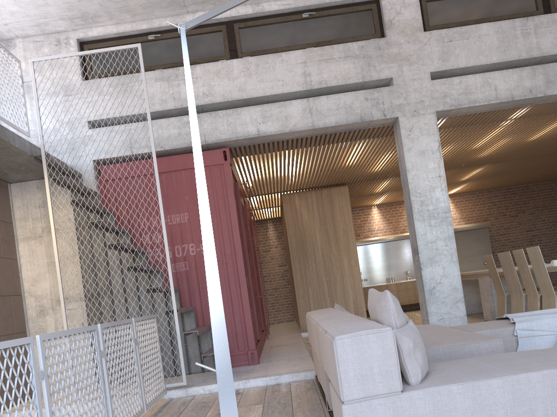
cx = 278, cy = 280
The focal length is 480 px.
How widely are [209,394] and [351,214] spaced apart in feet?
20.4

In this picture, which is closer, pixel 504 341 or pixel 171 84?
pixel 504 341

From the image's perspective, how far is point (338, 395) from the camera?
9.12ft

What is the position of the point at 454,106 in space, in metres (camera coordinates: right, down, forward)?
(2.45, -2.42, 6.64)

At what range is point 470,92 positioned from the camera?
21.8 feet

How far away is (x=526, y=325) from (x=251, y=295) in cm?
432

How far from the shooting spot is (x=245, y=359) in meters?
6.69

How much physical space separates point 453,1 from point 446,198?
9.33ft

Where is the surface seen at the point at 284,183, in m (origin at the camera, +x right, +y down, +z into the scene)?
(0.12, -1.99, 9.82)

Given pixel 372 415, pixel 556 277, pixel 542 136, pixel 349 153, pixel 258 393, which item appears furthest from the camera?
pixel 556 277

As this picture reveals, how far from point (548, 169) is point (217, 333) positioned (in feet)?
41.5

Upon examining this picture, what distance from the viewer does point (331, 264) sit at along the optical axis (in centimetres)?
1052

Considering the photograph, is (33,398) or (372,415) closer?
(372,415)

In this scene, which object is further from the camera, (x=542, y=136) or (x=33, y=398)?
(x=542, y=136)

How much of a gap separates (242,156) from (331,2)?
2515mm

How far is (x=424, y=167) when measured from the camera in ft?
21.7

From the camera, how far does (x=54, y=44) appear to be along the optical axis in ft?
22.0

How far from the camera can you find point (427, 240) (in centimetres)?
660

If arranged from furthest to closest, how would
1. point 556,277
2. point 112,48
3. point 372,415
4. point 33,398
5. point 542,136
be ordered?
point 556,277 > point 542,136 > point 112,48 > point 33,398 > point 372,415

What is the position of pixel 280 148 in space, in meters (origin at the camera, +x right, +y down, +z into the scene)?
(0.03, -2.04, 7.36)

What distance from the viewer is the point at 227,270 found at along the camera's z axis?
22.1 feet

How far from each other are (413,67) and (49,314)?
613cm

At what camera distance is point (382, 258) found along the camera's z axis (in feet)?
46.1
